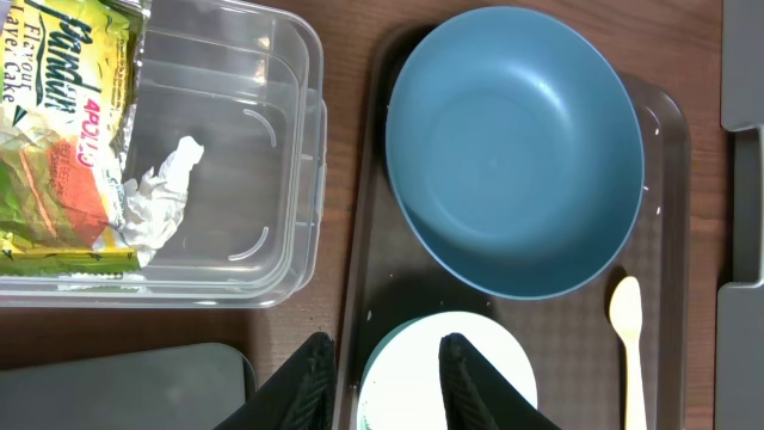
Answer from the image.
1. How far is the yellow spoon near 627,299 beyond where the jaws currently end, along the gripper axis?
191mm
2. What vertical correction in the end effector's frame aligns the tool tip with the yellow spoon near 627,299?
down 134mm
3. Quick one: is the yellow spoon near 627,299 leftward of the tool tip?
no
